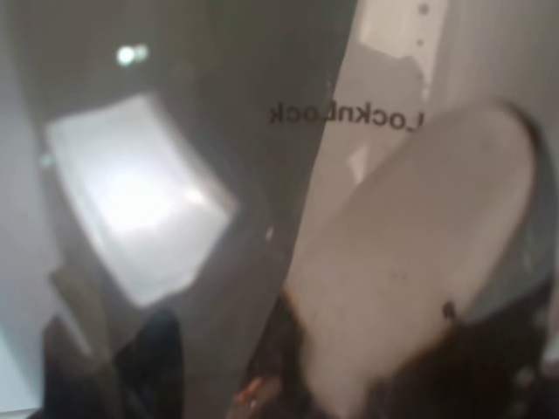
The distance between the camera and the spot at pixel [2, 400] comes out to 35.8 centimeters.
